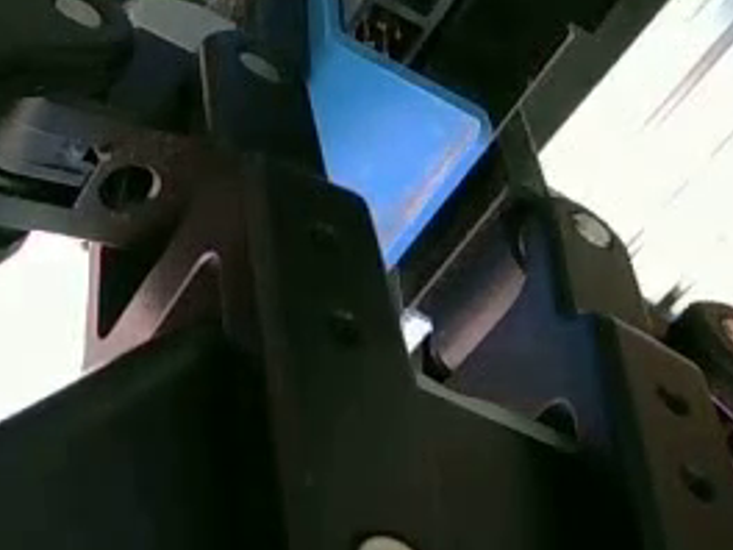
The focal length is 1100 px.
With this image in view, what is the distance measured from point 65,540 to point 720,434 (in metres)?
0.059

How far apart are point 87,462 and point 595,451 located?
0.045 meters

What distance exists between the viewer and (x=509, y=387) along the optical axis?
0.121 meters

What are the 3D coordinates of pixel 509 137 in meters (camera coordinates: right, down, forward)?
(0.019, -0.019, 0.148)

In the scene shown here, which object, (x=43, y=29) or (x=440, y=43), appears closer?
(x=43, y=29)

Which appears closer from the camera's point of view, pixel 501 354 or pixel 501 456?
pixel 501 456

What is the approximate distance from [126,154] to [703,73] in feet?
1.506

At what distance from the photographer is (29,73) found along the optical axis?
0.097m

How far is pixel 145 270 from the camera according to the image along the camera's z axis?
11.1cm

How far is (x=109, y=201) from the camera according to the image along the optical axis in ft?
0.356

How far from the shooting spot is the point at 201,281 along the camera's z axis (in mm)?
96

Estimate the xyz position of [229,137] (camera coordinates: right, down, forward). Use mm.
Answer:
(-13, -13, 103)

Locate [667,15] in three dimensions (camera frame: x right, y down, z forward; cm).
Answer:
(13.7, -11.8, 50.0)

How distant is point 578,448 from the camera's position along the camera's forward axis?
0.328 feet

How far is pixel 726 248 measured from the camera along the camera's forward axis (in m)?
0.583

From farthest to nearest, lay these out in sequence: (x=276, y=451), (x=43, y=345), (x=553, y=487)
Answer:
1. (x=43, y=345)
2. (x=553, y=487)
3. (x=276, y=451)

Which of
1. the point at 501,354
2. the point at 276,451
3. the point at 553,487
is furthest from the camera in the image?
the point at 501,354

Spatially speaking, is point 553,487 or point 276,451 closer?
point 276,451

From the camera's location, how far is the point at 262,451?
0.247 feet

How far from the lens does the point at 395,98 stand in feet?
0.428

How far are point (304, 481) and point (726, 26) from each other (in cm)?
48.1

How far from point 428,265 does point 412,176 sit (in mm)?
12
